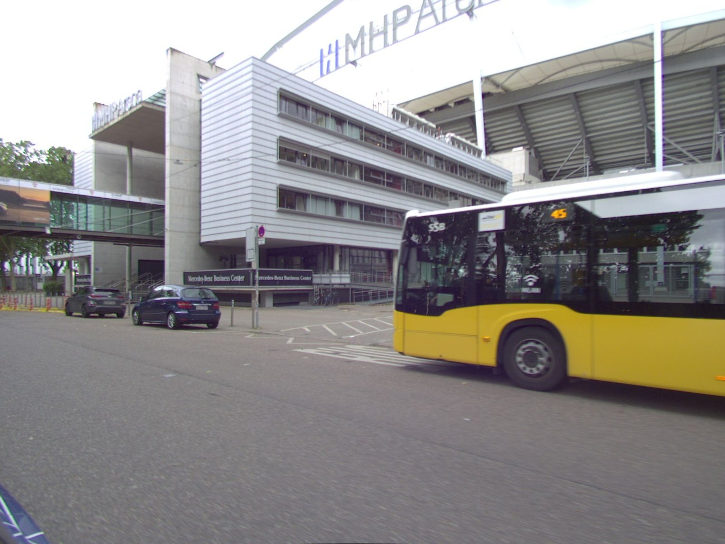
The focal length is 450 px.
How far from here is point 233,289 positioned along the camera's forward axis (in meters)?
27.3

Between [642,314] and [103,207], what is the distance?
1565 inches

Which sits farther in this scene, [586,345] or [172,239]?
[172,239]

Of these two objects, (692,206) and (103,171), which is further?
(103,171)

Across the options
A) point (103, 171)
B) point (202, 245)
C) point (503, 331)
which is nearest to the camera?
point (503, 331)

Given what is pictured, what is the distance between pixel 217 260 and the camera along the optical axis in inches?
1330

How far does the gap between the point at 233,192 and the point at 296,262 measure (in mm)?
8736

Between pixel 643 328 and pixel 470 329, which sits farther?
pixel 470 329

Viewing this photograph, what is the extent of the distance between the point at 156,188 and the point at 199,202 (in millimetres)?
15354

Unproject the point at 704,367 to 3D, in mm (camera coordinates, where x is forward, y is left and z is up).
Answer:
(5362, -4008, -1087)

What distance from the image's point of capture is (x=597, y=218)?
6.31m

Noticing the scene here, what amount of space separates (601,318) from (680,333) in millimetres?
889

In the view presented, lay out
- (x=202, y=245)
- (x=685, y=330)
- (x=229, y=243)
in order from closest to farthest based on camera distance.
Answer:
(x=685, y=330)
(x=229, y=243)
(x=202, y=245)

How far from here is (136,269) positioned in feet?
142

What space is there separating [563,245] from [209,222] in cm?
2500

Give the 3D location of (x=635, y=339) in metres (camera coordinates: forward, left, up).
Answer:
(5.86, -3.49, -0.85)

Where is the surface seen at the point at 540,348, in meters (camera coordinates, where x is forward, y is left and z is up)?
(6.59, -2.57, -1.07)

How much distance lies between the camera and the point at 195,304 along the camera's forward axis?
52.2 feet

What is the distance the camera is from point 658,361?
18.5 feet

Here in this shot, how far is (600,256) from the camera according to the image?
241 inches

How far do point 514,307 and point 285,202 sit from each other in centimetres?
2573

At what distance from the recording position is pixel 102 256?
134ft

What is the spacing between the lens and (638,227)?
7.31 meters
